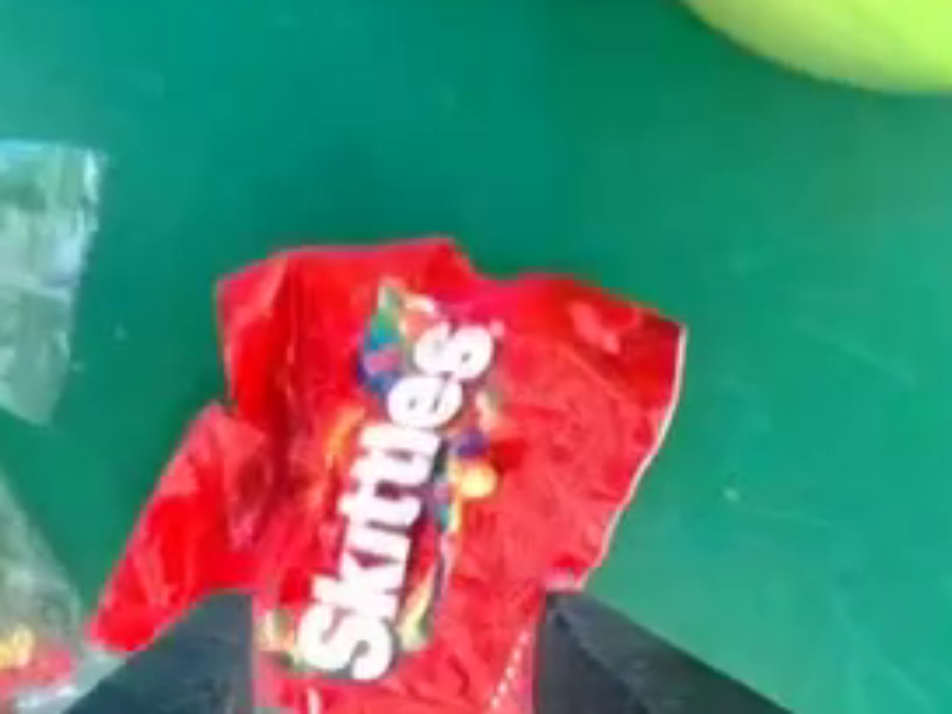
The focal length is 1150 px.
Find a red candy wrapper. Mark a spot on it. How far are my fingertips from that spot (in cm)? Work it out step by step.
Where the fingertips would meet: pixel (423, 655), depth ~ 10.9 cm
Red candy wrapper: pixel (397, 491), depth ~ 16.9 cm
Forward = object depth - fingertip depth = 16.9 - 10.9 = 6.0 cm
Right of the fingertips ~ 0.2 cm
Down from the fingertips ~ -1.4 cm
Total distance = sqrt(forward**2 + right**2 + down**2) = sqrt(6.0**2 + 0.2**2 + (-1.4)**2) = 6.2 cm
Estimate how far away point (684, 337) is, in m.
0.171
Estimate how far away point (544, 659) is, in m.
0.103
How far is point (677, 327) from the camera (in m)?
0.170
